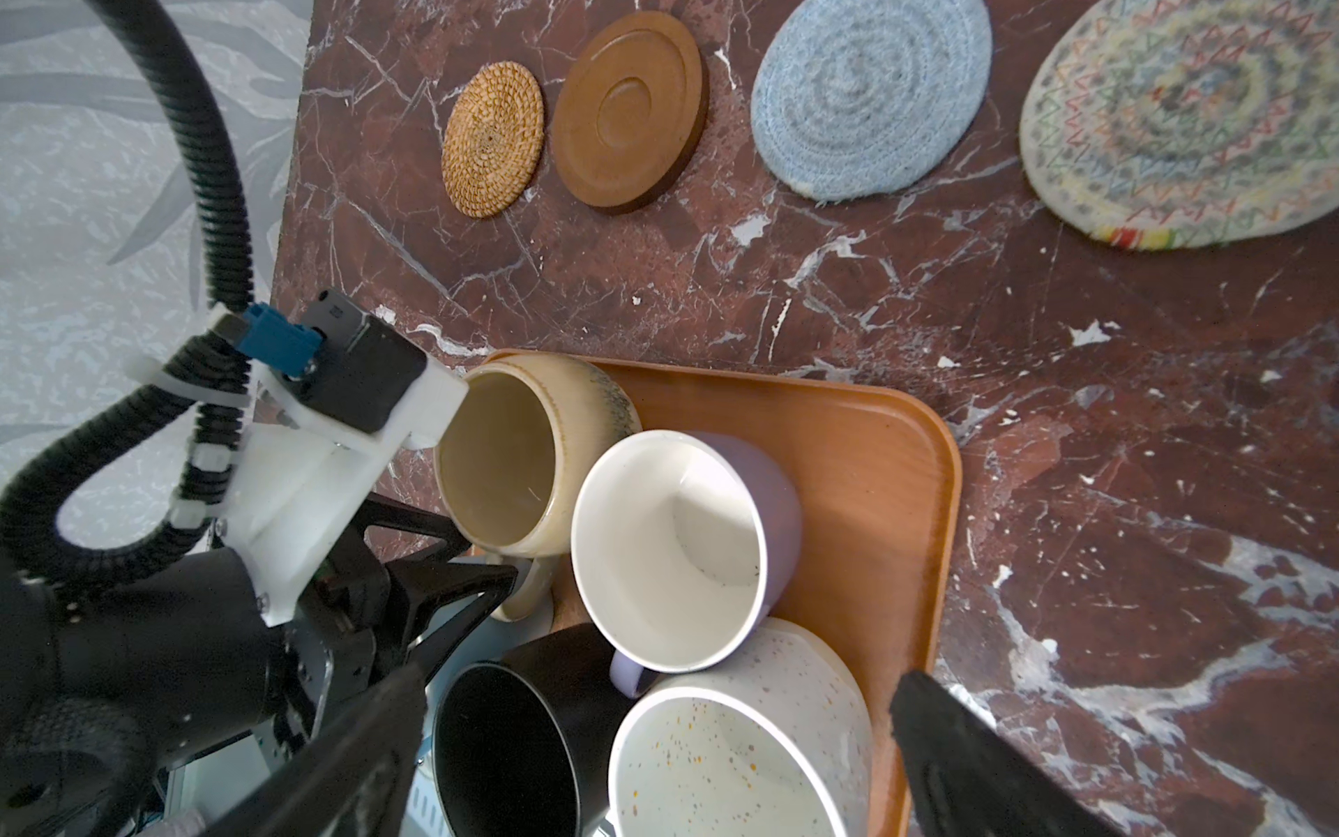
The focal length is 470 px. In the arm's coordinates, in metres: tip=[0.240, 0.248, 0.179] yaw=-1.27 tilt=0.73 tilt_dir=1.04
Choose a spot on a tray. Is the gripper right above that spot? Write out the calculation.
Tray: at (883, 493)
Going straight down, the gripper lands at: (770, 582)
Gap right in the picture ≈ 0.031 m
Gap up in the picture ≈ 0.025 m
Picture right, in the arm's axes = (cos(yaw), sin(yaw)) = (cos(-1.27), sin(-1.27)) = (0.296, -0.955)
Picture up, in the arm's axes = (-sin(yaw), cos(yaw)) = (0.955, 0.296)
Move = gap right * picture right + gap up * picture up = 0.031 * (0.296, -0.955) + 0.025 * (0.955, 0.296) = (0.033, -0.022) m
Target = tip + move = (0.240, 0.248) + (0.033, -0.022) = (0.273, 0.226) m
Distance to move = sqrt(0.033^2 + (-0.022)^2) = 0.040 m
Lined up (within 0.02 m)? 0.040 >= 0.02, so no
